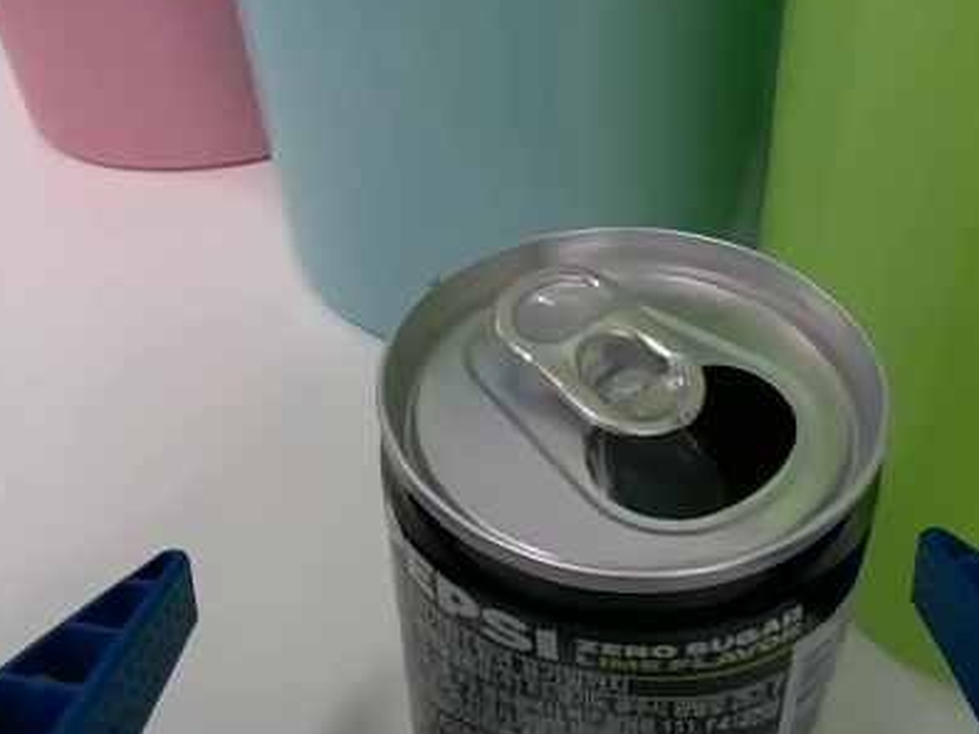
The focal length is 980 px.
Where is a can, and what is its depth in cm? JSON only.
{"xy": [629, 609], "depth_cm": 8.5}
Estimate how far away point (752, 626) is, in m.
0.088
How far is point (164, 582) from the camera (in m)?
0.134
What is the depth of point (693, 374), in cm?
10.1
